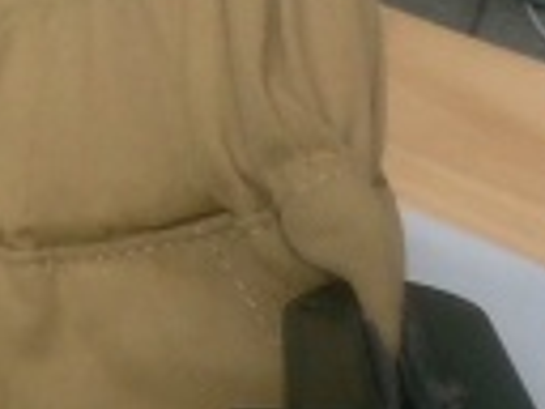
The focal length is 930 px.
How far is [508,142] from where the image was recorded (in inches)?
11.34

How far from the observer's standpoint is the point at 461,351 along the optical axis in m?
0.093

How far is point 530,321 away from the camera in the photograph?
0.224 m

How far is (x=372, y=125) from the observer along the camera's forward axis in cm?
13.9

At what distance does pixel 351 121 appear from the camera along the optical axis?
0.139 m

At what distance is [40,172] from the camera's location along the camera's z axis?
6.63 inches

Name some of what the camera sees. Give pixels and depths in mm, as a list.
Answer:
- waistband [321, 206]: 132 mm

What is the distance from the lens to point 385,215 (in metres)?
0.124

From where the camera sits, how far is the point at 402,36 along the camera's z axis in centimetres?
31.8
